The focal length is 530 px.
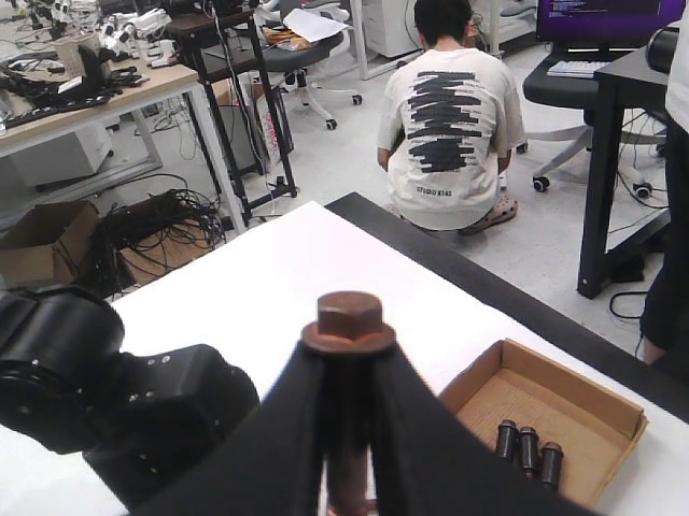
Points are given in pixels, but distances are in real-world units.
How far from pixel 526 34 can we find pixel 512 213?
201.0 cm

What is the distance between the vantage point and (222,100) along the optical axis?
2536mm

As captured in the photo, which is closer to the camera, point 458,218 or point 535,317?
point 535,317

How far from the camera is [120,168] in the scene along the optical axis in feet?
9.954

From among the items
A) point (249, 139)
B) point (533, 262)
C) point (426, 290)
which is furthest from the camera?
point (249, 139)

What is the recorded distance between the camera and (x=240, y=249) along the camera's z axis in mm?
906

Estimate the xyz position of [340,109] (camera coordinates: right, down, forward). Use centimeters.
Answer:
(-3.1, -78.3, 332.7)

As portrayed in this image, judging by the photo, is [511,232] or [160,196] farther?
[160,196]

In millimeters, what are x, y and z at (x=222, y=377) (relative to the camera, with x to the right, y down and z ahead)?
(-70, 83, 300)

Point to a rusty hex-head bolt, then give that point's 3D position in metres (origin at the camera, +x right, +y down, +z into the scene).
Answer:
[350,317], at (0.001, 0.016, 0.101)

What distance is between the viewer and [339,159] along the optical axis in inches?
108.11

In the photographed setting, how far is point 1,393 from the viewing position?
26.8 cm

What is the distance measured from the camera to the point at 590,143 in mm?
2247

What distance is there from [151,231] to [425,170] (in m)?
1.091

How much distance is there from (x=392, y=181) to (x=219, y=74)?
81.9 cm

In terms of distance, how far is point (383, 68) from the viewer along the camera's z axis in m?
3.732

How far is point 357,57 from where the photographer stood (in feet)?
11.858

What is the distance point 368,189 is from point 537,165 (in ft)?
2.546
